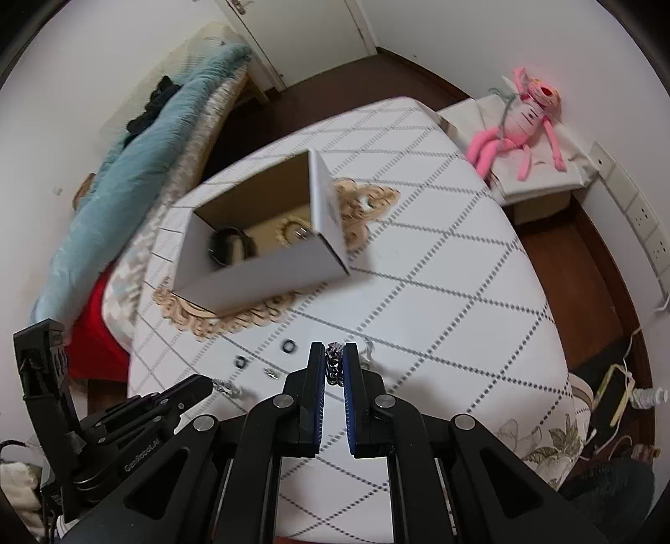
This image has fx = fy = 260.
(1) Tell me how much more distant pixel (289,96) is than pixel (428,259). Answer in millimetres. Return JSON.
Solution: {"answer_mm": 1391}
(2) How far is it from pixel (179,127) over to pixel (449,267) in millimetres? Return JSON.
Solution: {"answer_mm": 864}
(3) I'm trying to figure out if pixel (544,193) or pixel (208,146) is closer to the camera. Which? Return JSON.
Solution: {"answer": "pixel (544,193)"}
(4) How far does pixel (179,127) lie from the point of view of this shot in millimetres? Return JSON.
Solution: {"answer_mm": 605}
